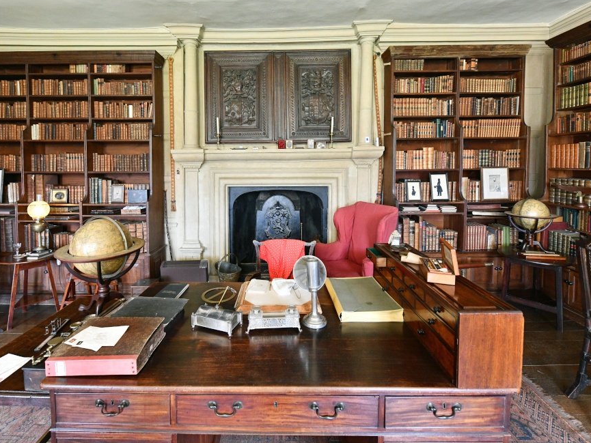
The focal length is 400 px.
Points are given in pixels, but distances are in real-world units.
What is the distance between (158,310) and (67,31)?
4.56m

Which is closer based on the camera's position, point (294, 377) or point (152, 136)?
point (294, 377)

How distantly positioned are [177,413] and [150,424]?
0.10m

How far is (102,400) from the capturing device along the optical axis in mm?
1252

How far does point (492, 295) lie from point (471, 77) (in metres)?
4.21

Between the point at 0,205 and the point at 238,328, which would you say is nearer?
the point at 238,328

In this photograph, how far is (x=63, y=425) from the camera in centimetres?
127

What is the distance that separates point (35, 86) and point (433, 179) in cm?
491

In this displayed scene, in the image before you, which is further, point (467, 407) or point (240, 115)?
point (240, 115)

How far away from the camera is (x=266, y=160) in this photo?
489cm

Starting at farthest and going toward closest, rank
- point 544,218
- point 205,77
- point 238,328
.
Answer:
point 205,77
point 544,218
point 238,328

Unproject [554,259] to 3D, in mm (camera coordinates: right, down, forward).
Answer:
(2522, 366, 3999)

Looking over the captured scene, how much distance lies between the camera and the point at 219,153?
15.8ft

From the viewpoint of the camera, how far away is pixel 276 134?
5.00 metres

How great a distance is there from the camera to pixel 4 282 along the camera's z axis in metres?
4.66

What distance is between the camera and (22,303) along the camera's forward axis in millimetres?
4025

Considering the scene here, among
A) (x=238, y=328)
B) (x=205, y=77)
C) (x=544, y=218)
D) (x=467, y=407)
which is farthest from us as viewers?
(x=205, y=77)

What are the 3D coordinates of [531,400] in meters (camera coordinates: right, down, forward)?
(1.54, 1.17, 2.69)

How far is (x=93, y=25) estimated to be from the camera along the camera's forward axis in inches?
181

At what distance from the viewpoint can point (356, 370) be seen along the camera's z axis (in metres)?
1.34

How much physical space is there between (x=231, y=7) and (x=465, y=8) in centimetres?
252

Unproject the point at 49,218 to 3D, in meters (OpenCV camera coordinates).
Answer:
(-2.88, -0.03, 4.53)

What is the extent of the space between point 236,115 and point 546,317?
4152mm
